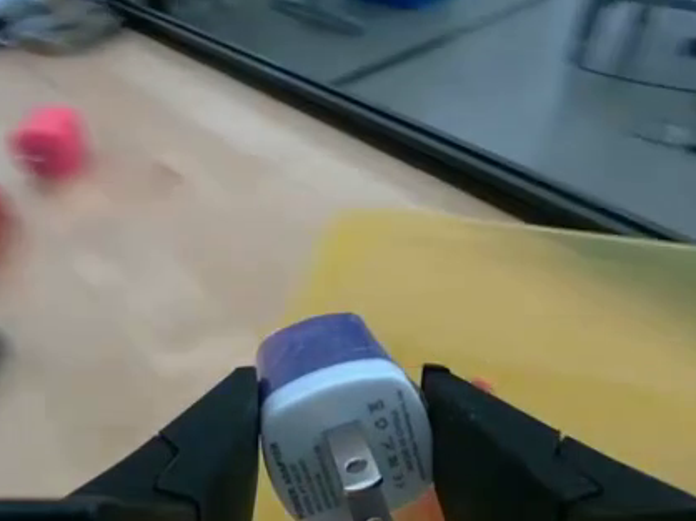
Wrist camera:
**Is the pink block at pixel 50,140 farther from the camera or closer to it than the small purple-and-white plug adapter at pixel 332,418?
A: farther
B: closer**
A

**For a robot that picked up the small purple-and-white plug adapter at pixel 332,418, which way would it carry it to reach the pink block at pixel 50,140, left or right in the frame?
A: left
B: right**
A

**The small purple-and-white plug adapter at pixel 332,418 stays where it is. Does the pink block at pixel 50,140 need to move up or down in the image to get there?
A: down
B: up**
A

**Taking the pink block at pixel 50,140 as the starting point, is the yellow tray at pixel 586,328 up or down in the frame?
A: down
B: up**
A

**which way must the yellow tray at pixel 586,328 travel sideways to end up centred in the photo?
A: right
B: left**
B

